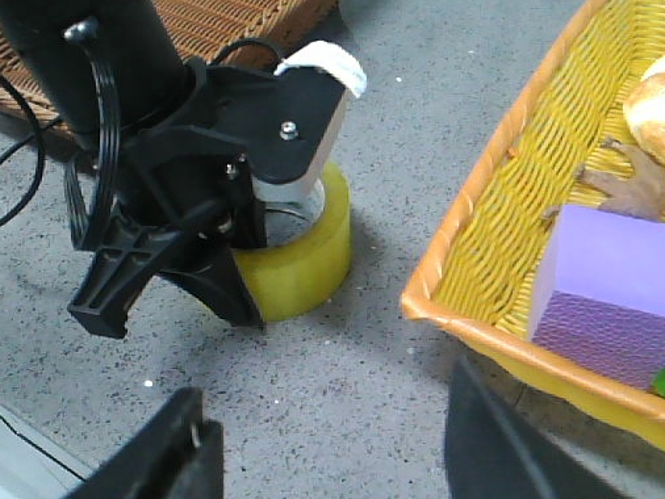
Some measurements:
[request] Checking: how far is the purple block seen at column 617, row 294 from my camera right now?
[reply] Its depth is about 11.5 inches.
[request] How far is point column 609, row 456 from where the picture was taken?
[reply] 12.6 inches.
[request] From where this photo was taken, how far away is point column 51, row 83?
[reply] The depth is 9.7 inches.
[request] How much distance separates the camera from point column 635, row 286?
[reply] About 11.6 inches.
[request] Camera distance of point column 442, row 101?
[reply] I'd say 20.3 inches.
